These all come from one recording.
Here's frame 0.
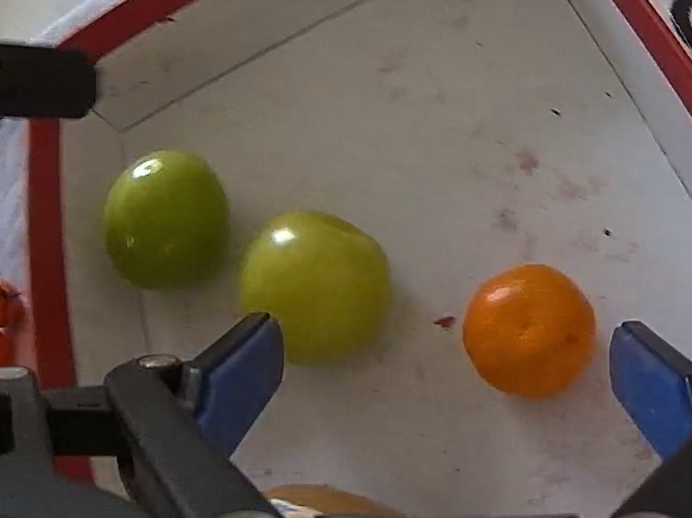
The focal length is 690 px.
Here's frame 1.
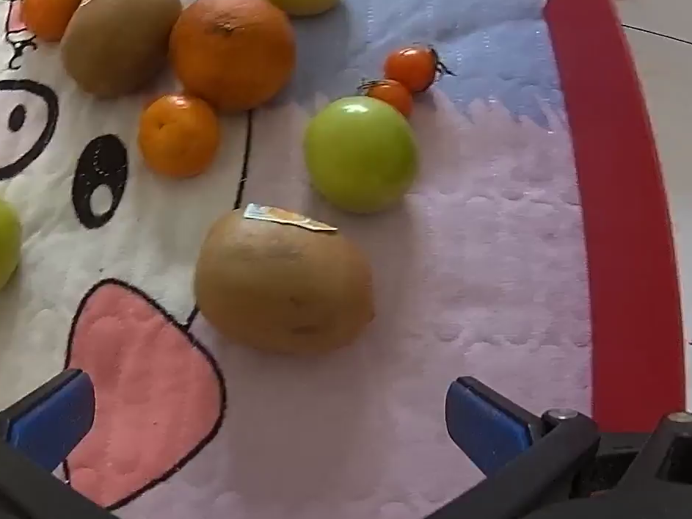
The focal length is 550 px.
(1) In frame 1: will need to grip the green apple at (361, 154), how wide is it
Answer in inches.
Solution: 1.8 inches
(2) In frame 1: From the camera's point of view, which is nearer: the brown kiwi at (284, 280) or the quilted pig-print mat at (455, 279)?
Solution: the brown kiwi
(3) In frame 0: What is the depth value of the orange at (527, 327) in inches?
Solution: 7.4 inches
